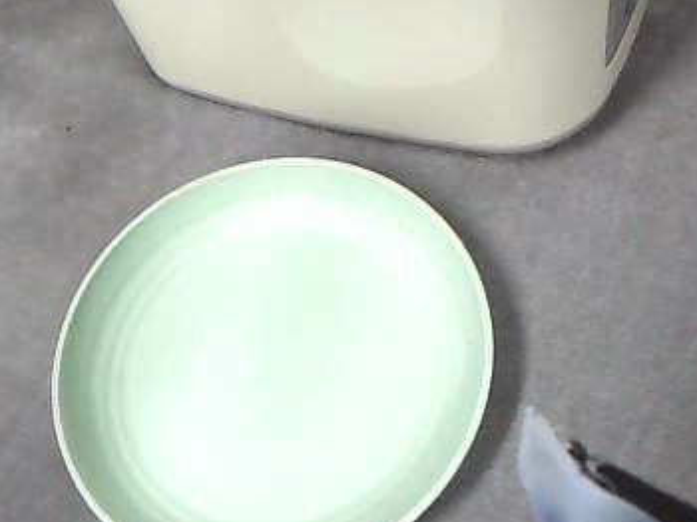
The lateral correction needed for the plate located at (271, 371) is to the right.
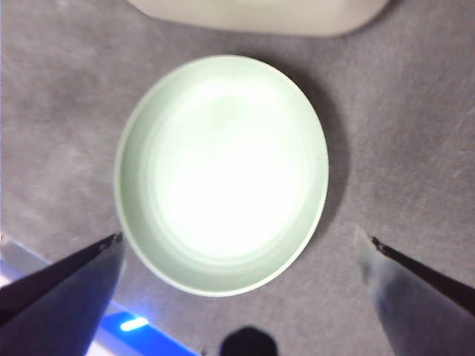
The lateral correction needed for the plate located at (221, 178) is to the left.
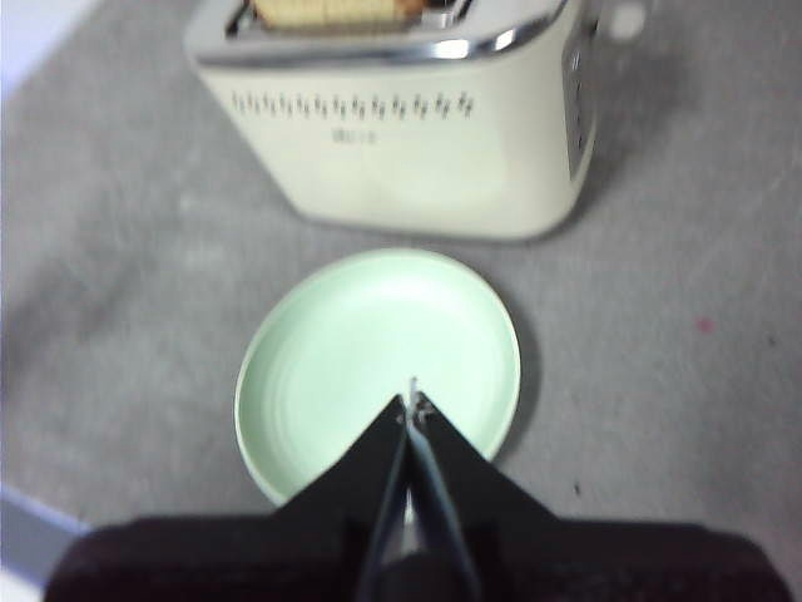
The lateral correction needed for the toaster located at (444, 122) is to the right.
